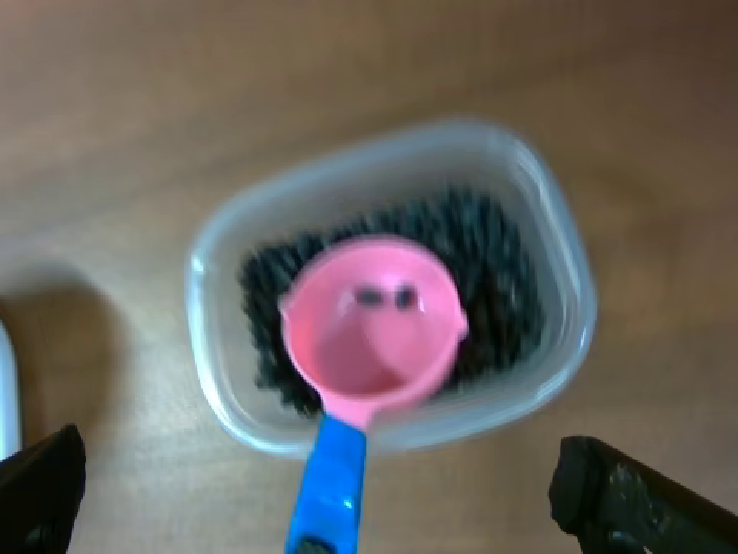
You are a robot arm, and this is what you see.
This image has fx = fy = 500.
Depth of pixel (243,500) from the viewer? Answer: Close to 0.270 meters.
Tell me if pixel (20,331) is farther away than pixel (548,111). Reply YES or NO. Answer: YES
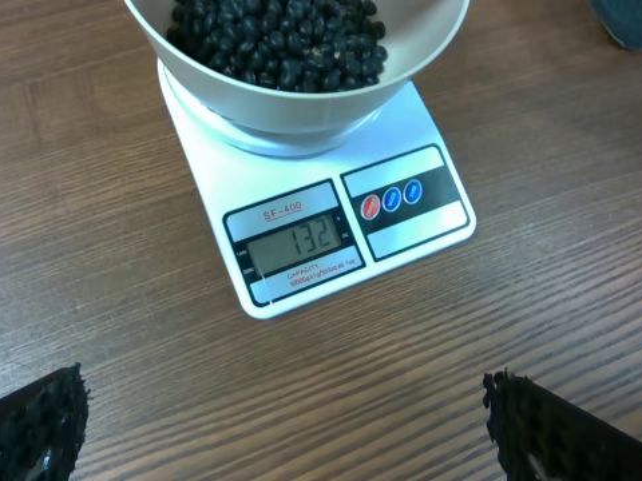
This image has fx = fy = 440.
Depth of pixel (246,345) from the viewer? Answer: Close to 0.243 meters.
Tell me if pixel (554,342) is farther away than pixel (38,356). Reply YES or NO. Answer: YES
